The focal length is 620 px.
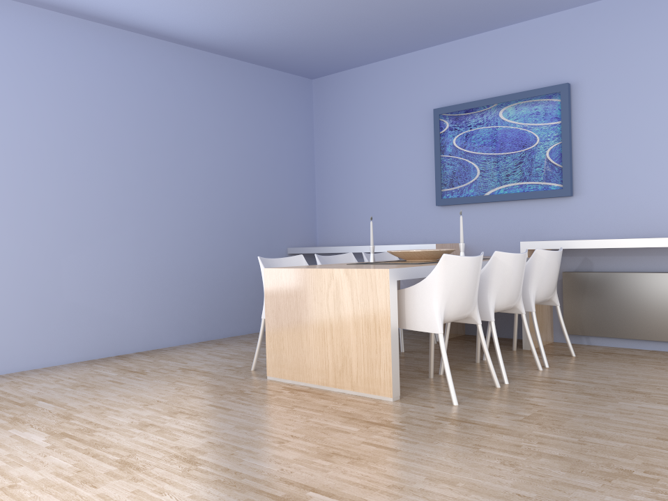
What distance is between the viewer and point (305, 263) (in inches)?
180

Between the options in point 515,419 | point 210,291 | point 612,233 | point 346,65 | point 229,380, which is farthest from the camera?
point 346,65

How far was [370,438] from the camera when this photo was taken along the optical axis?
2.71m

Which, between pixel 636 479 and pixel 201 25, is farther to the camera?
pixel 201 25

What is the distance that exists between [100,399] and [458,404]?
6.65ft

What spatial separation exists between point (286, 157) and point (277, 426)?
404 cm

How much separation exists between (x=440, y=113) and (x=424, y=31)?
0.74m

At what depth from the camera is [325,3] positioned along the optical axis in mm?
4720

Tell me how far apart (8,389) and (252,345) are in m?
2.02

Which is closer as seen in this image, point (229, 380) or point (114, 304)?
point (229, 380)

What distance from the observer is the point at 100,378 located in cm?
418

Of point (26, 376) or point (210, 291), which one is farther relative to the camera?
point (210, 291)

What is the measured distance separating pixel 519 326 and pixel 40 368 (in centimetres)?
385

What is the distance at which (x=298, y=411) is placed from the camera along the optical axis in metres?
3.19

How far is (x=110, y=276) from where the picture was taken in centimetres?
502

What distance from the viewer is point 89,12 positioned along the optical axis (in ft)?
15.6

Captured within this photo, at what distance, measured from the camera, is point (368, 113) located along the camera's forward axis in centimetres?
635

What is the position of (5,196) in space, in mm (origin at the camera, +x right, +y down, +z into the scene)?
(-2352, -385, 4431)

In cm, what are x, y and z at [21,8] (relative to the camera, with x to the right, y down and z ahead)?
(-229, -178, 453)

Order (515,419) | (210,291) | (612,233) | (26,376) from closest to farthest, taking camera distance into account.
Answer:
1. (515,419)
2. (26,376)
3. (612,233)
4. (210,291)

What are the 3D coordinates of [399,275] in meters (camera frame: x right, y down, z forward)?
(0.36, 0.14, 3.39)

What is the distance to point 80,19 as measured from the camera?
192 inches

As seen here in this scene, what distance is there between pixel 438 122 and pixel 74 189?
320 centimetres
